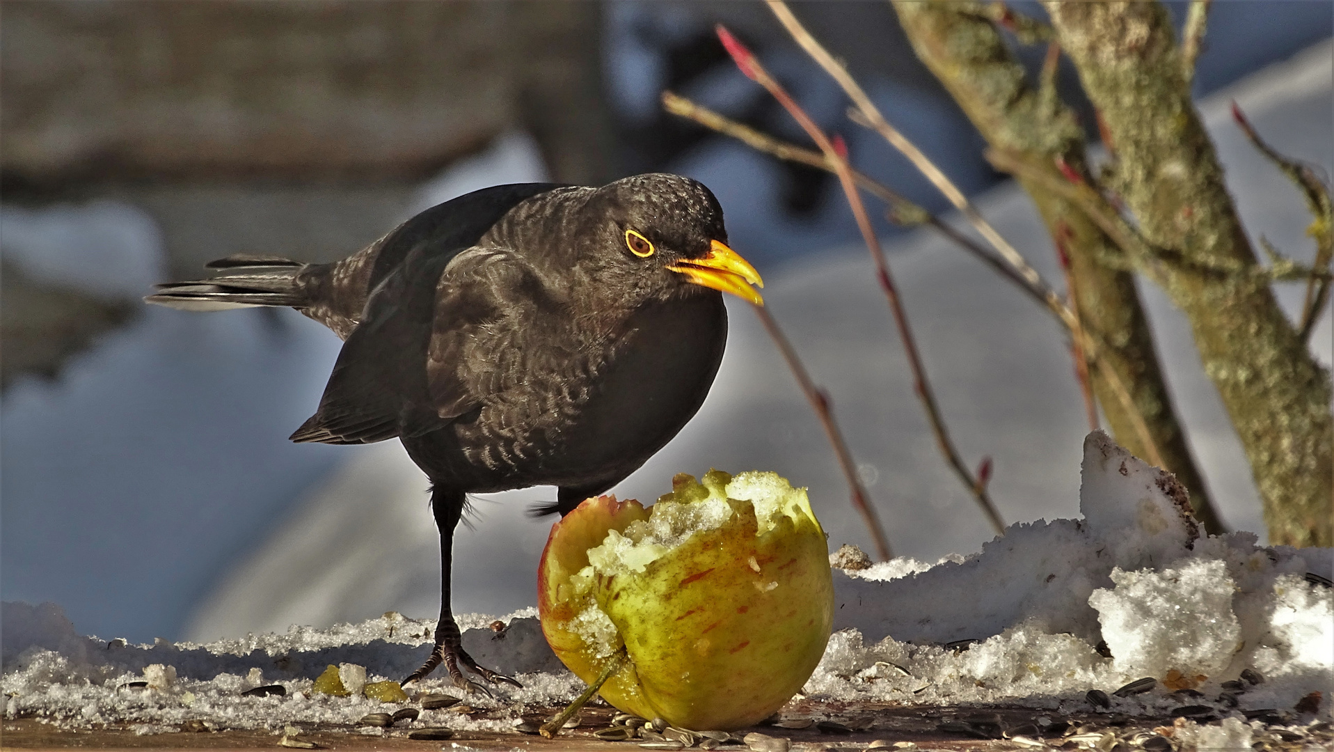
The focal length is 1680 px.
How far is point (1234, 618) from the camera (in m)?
0.42
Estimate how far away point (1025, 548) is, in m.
0.47
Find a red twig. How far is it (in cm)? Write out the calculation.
Location: (881, 269)
Endpoints: (721, 24), (1001, 533)
Size in pixels = √((1001 − 721)² + (533 − 24)²) = 581 px
Actual size ≈ 18.7 cm
Depth = focal length × actual size / size in pixels = 1680 × 18.7 / 581 = 54.1 cm
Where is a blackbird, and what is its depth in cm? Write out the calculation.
Location: (515, 340)
Endpoints: (152, 302), (760, 286)
Size in pixels = √((760 − 152)² + (302 − 286)²) = 608 px
Actual size ≈ 17.1 cm
Depth = focal length × actual size / size in pixels = 1680 × 17.1 / 608 = 47.3 cm
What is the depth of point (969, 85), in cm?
65.5
